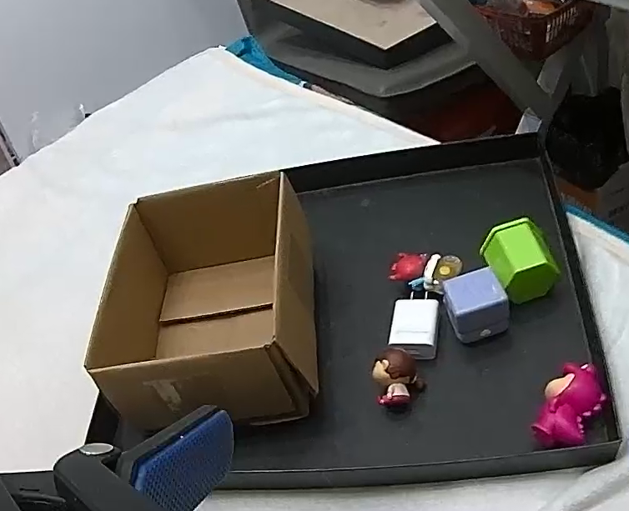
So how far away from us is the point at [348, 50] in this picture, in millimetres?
923
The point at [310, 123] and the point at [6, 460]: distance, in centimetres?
53.2
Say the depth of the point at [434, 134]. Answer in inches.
37.7
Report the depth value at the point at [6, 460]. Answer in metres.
0.512
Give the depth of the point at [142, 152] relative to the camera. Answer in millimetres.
858
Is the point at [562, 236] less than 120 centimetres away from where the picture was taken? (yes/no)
yes
